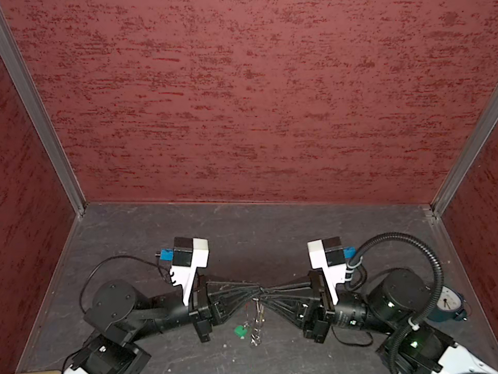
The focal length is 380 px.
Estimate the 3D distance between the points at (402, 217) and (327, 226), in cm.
25.3
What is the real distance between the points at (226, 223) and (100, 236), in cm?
39.3
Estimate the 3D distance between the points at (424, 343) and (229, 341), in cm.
51.2
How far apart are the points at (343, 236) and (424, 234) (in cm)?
25.9
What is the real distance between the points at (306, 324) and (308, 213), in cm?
71.4
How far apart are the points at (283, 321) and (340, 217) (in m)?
0.431
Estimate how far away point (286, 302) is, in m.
0.586
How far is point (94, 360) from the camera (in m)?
0.519
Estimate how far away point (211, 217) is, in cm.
121.6
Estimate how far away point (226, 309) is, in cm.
56.2
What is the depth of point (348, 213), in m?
1.229
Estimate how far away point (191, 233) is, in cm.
118.0
